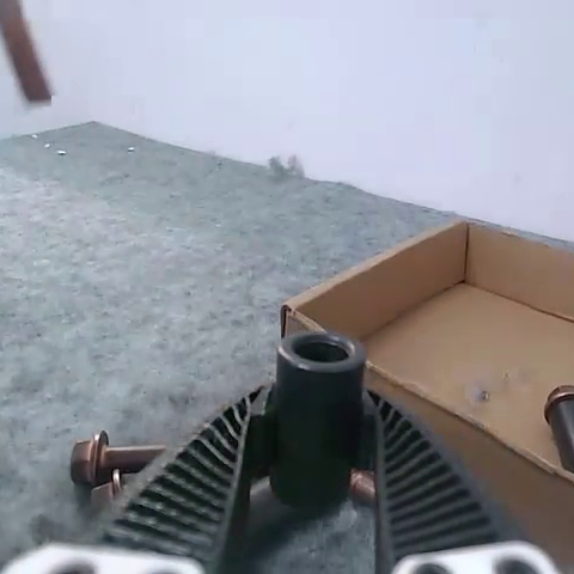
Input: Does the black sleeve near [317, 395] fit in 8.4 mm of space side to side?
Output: No
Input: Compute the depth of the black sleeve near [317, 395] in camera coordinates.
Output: Around 104 mm.
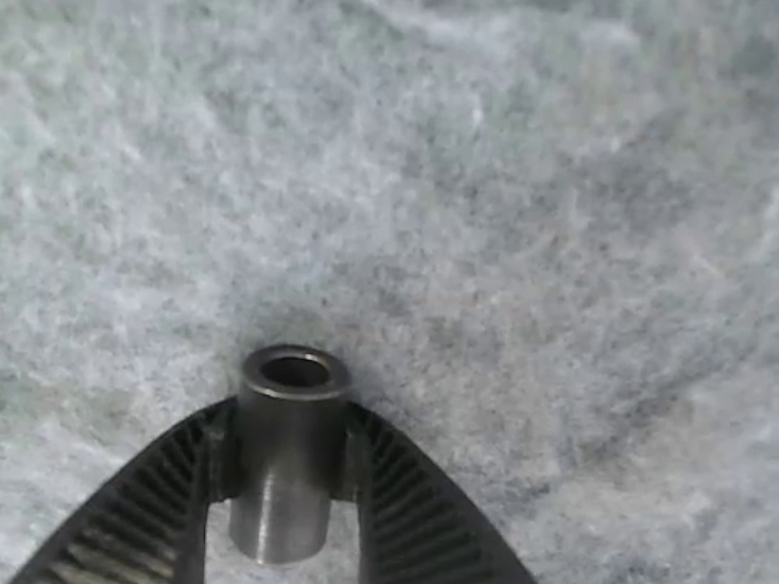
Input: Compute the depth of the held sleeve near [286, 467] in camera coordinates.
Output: Around 105 mm.
